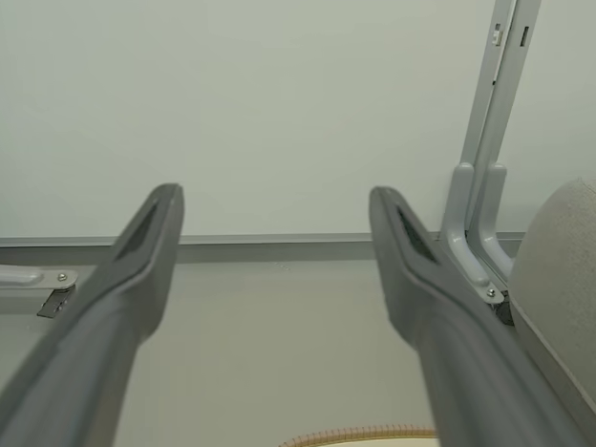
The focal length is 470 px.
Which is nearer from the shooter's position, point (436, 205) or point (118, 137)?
point (118, 137)

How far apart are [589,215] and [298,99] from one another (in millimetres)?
465

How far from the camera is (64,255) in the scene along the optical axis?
91.9 centimetres

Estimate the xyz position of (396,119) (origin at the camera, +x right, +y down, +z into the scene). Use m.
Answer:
(0.182, -0.191, 0.862)

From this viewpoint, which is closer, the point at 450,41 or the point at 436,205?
the point at 450,41

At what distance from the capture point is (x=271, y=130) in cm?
83.3

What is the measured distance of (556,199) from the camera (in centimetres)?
69.8

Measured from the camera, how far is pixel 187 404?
696 millimetres

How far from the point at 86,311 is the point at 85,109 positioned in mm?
785

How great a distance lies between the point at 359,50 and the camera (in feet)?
2.572

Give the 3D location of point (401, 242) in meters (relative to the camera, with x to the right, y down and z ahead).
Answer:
(0.020, 0.003, 0.092)

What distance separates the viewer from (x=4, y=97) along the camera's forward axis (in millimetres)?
724

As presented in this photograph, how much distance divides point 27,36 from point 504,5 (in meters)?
0.791

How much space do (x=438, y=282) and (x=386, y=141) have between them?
0.827m

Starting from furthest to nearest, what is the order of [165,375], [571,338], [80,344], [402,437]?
[165,375]
[571,338]
[402,437]
[80,344]

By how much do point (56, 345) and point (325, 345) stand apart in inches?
30.38

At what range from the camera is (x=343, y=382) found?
2.469 ft

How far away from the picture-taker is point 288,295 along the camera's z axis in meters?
0.911

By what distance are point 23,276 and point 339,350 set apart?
0.546 meters

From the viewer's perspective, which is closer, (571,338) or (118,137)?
(571,338)

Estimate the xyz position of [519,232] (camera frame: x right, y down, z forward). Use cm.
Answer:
(46.8, 1.7, 103.3)

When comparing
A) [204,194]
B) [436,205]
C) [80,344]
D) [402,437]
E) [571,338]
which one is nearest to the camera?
[80,344]

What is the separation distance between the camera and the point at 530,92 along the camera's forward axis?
871 mm
